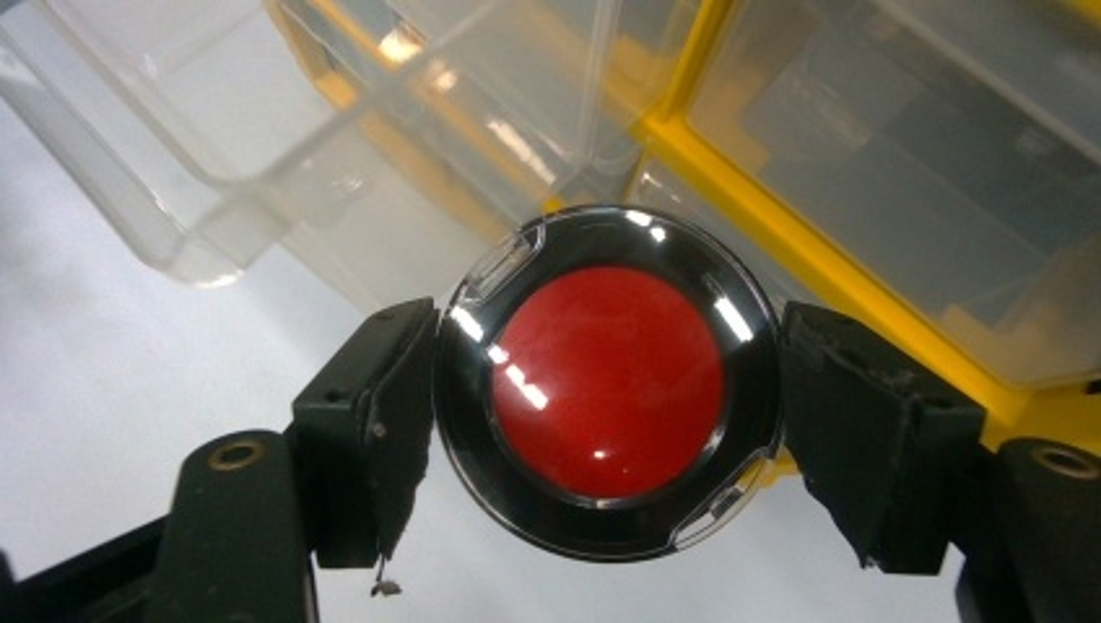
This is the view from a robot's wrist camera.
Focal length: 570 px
Input: Is the red-and-black disc more than 30 mm in width? True or false?
Output: true
